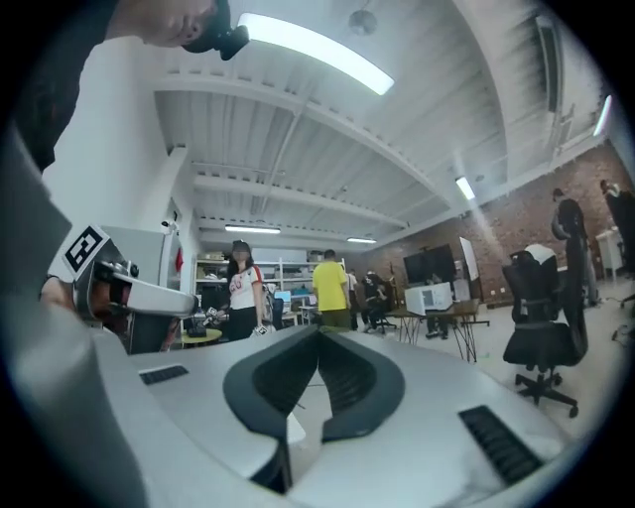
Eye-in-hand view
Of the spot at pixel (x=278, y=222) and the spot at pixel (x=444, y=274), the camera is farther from the spot at pixel (x=278, y=222).
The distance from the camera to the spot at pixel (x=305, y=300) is 3.76 m.
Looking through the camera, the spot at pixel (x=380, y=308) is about 3.28 m away.
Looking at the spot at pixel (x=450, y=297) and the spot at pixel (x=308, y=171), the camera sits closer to the spot at pixel (x=450, y=297).
